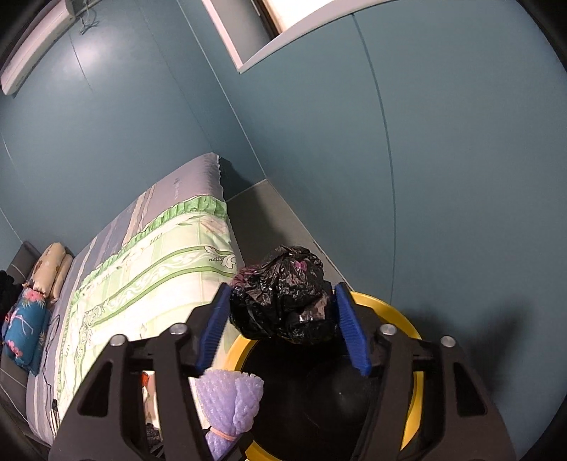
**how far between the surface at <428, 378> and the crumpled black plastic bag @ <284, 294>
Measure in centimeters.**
I get 8.0 cm.

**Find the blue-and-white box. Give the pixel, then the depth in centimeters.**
This photo doesn't show any blue-and-white box.

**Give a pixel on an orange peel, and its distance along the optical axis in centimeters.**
I can't find the orange peel in this picture.

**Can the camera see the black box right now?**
no

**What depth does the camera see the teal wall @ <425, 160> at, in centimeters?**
Approximately 18.1 cm.

